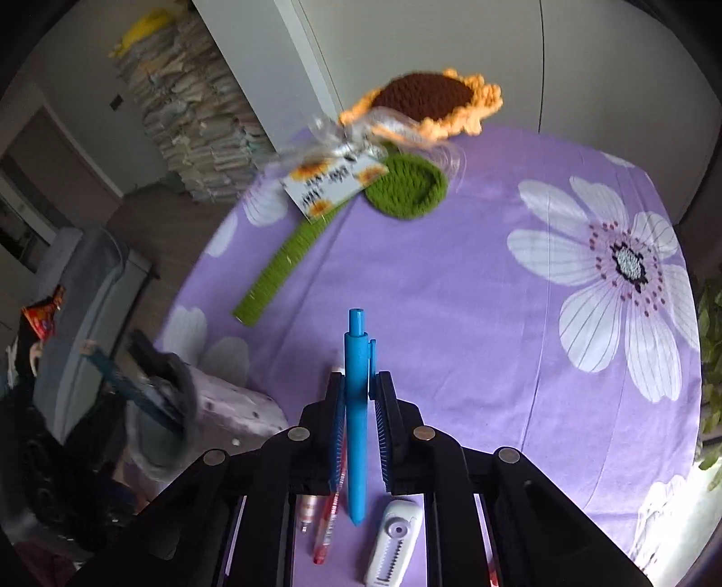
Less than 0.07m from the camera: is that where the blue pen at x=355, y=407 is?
nope
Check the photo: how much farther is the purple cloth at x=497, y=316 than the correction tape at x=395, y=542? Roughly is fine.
By about 0.06m.
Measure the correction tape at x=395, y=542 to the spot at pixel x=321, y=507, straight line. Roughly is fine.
0.06m or so.
